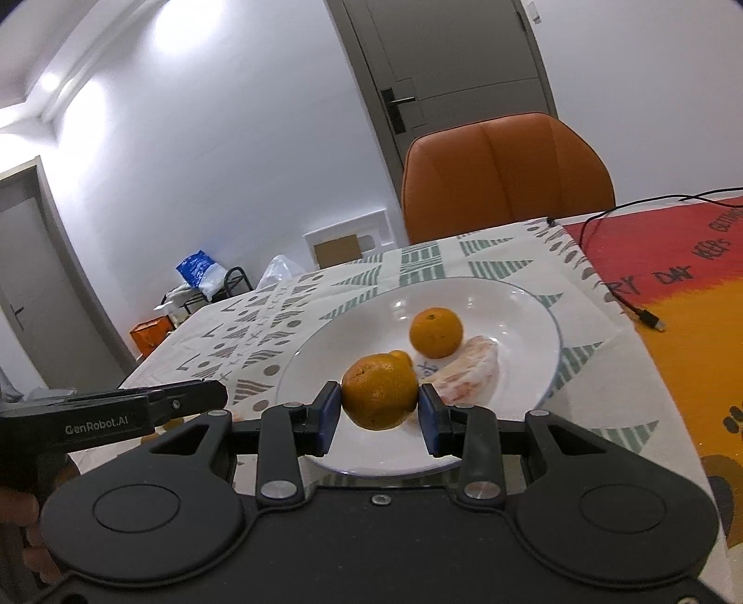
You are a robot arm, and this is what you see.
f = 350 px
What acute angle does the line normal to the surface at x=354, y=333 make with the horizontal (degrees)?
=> 50°
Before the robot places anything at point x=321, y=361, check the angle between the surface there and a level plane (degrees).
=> 43°
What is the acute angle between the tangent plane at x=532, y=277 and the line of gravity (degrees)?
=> 90°
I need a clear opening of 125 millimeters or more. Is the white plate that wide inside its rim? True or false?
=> true
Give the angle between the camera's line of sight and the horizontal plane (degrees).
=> 26°
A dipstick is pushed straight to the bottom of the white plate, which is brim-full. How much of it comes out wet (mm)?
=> 33 millimeters
